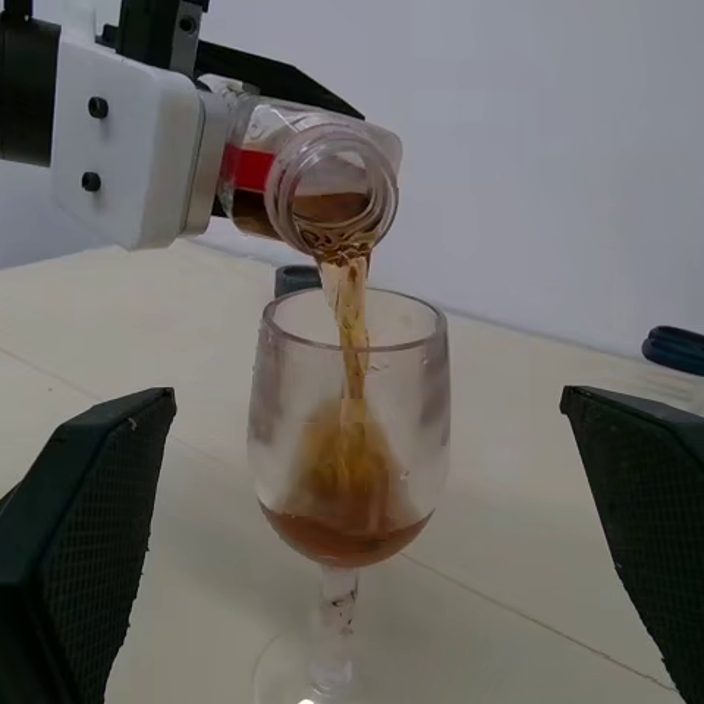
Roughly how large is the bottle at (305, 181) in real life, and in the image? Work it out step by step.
Physical size ≈ 4.9 cm
Endpoints: (223, 162), (396, 202)
Size in the image = √((396 − 223)² + (202 − 162)²) = 178 px
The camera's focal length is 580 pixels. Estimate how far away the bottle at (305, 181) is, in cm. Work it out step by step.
Distance from the camera = focal length × physical size ÷ size in the image = 580 × 4.9 ÷ 178 = 16.0 cm
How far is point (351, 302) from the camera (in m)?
0.169
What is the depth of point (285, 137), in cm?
15.4
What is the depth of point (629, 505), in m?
0.082
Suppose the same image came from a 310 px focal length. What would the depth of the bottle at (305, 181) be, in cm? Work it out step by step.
Distance from the camera = focal length × physical size ÷ size in the image = 310 × 4.9 ÷ 178 = 8.5 cm
